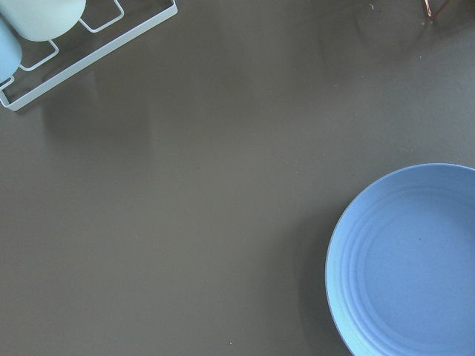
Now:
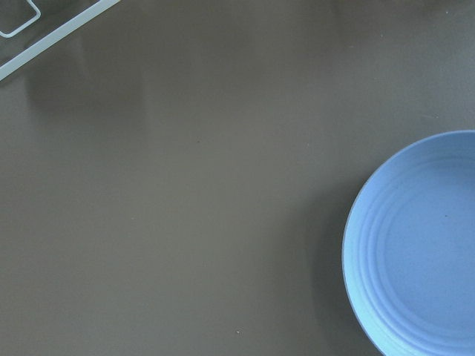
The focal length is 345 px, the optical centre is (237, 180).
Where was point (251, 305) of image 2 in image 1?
[243, 318]
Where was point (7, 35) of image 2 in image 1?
[28, 69]
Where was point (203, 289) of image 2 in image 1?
[199, 303]
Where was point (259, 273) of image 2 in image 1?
[250, 289]
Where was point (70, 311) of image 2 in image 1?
[76, 322]
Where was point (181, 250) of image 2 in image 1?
[179, 266]
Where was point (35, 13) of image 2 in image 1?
[54, 50]
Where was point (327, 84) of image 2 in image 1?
[314, 119]
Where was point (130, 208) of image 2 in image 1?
[134, 227]
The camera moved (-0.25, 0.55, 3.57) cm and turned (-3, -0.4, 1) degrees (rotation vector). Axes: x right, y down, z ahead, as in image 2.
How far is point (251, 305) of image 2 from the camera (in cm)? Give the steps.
Same point in image 1: (243, 318)
Lens distortion: small
With the camera's turn undone = (243, 318) rotated by (3, 0.4, -1) degrees = (247, 297)
Shift in y = 297 − 305 = -8 px, too small to triangulate
Depth ≈ 32.5 cm
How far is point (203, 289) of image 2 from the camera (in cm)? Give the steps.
Same point in image 1: (199, 303)
Lens distortion: small
With the camera's turn undone = (199, 303) rotated by (3, 0.4, -1) degrees = (204, 284)
Shift in y = 284 − 289 = -5 px, too small to triangulate
Depth ≈ 32.8 cm
